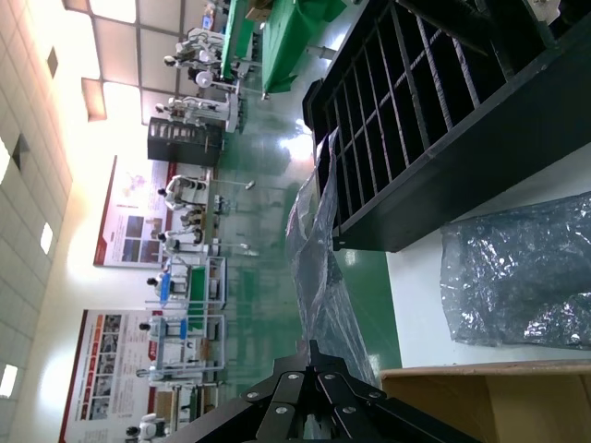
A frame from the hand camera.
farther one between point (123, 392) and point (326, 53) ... Point (123, 392)
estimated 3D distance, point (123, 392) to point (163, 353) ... 1.0 metres
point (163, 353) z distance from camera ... 6.2 metres
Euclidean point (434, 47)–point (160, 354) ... 6.5 metres
